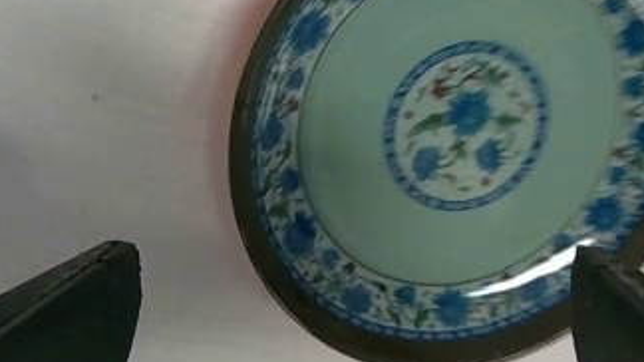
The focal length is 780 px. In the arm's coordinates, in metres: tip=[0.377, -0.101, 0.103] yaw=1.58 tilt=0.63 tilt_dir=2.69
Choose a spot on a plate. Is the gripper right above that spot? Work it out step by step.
Plate: pixel (470, 98)
Where the gripper would land: (278, 154)
Gap right in the image ≈ 0.059 m
Gap up in the image ≈ 0.010 m
Image right, in the arm's axes = (cos(yaw), sin(yaw)) = (cos(1.58), sin(1.58)) = (-0.009, 1.000)
Image up, in the arm's axes = (-sin(yaw), cos(yaw)) = (-1.000, -0.009)
Move = gap right × image right + gap up × image up = 0.059 × (-0.009, 1.000) + 0.010 × (-1.000, -0.009) = (-0.011, 0.059) m
New position = tip + move = (0.377, -0.101) + (-0.011, 0.059) = (0.366, -0.042) m
Distance to move = √((-0.011)² + 0.059²) = 0.060 m
Lined up (within 0.02 m)? 0.060 ≥ 0.02, so no
